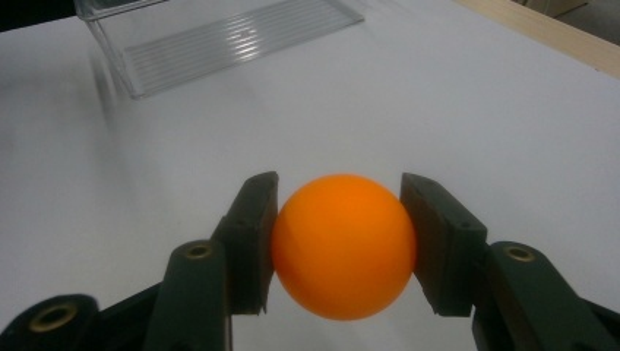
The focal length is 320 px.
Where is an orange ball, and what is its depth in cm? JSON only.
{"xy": [342, 236], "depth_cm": 7.2}
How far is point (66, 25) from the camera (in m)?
0.369
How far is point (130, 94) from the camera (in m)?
0.280
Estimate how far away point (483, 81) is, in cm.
27.9
